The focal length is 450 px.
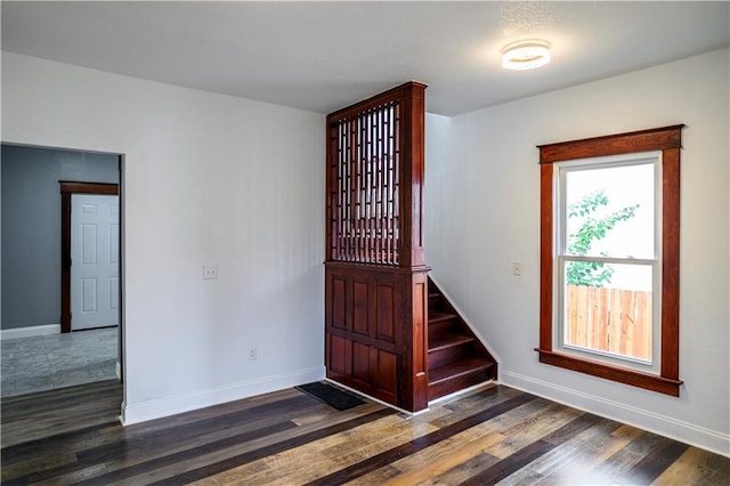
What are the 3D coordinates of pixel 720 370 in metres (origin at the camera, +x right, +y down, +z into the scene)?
(2.35, 0.84, 2.95)

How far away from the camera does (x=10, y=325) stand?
20.0 ft

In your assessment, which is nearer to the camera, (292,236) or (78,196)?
(292,236)

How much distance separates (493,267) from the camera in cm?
435

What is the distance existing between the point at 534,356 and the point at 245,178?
3.06 m

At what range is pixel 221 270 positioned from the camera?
3.90 metres

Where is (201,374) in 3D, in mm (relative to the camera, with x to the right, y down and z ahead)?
(-1397, 1125, 3805)

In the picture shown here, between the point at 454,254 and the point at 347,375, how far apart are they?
168 cm

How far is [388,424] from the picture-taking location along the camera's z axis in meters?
3.40

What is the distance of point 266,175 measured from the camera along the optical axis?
4152 mm

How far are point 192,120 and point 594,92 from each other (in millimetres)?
3290

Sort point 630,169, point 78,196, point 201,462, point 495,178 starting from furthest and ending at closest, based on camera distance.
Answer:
point 78,196, point 495,178, point 630,169, point 201,462

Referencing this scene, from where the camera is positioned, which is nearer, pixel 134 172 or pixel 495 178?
pixel 134 172

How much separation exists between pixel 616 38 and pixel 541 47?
17.5 inches

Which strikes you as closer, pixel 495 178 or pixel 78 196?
pixel 495 178

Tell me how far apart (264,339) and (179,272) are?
1.01m

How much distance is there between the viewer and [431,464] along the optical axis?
9.21 ft

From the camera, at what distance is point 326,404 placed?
12.6ft

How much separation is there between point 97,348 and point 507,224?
17.0 feet

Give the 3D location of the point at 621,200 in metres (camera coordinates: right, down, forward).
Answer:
(1.99, -0.33, 3.46)

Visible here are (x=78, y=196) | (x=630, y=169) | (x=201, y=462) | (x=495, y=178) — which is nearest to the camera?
(x=201, y=462)

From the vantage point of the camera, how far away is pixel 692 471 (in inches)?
107

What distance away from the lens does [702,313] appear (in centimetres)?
304
